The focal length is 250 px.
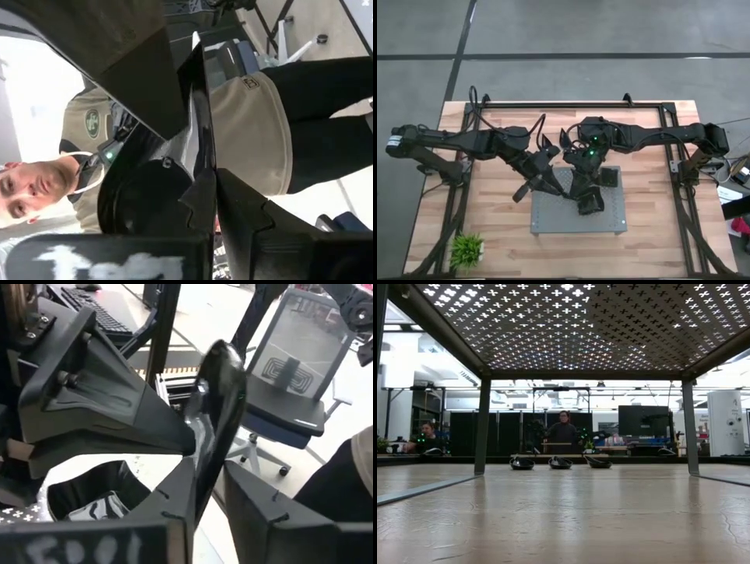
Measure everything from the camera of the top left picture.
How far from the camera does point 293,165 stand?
2.553 ft

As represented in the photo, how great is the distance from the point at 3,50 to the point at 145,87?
4.51 metres

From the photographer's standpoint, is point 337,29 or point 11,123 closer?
point 337,29

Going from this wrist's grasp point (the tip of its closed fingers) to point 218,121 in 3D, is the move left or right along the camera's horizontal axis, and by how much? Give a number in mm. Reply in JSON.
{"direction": "right", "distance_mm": 79}

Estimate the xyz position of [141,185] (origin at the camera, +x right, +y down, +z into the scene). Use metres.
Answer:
(-0.020, 0.020, 0.114)

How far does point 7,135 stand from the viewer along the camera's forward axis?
3399mm

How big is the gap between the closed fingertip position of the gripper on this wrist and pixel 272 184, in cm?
74.1

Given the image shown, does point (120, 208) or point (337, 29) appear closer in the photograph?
point (120, 208)

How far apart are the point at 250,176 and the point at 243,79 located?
1.050 ft

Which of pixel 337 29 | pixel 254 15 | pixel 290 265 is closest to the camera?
pixel 290 265

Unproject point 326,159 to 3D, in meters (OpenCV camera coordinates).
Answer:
(0.448, 0.061, 0.783)

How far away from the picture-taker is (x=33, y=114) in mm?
3539

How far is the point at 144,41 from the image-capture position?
78 mm

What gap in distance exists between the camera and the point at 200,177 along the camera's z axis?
94 mm

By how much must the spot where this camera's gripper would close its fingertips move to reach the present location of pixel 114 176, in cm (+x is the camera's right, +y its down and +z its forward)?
(-4.8, -0.1, 0.7)

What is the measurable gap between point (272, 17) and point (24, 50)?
334.7 cm

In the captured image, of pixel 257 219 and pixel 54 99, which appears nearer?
pixel 257 219

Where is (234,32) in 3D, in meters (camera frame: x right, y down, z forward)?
(0.511, -1.145, 2.649)

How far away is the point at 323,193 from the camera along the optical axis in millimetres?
2127

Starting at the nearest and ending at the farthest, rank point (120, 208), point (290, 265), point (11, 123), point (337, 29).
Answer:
point (290, 265), point (120, 208), point (337, 29), point (11, 123)

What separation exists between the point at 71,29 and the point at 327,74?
924mm

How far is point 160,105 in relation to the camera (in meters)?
0.09

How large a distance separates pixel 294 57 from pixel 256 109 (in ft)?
4.45

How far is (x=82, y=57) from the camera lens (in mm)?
72

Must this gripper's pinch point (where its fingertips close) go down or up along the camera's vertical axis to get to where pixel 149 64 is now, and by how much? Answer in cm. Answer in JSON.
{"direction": "up", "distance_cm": 4.2}

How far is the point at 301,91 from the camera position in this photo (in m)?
0.80

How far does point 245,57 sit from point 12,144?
328.7cm
